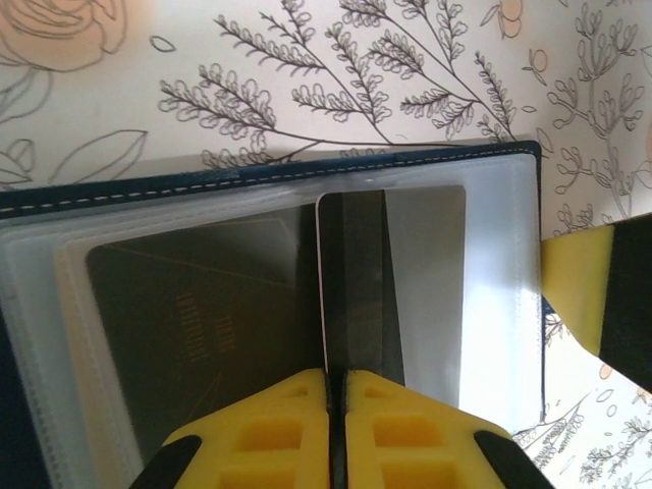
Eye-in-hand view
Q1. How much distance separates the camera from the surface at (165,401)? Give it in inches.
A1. Its depth is about 3.3 inches.

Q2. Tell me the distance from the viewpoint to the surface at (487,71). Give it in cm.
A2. 12.0 centimeters, roughly.

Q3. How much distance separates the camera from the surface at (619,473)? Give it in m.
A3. I'd estimate 0.190 meters.

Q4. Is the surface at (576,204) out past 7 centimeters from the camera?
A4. Yes.

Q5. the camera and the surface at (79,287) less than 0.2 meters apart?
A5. Yes.

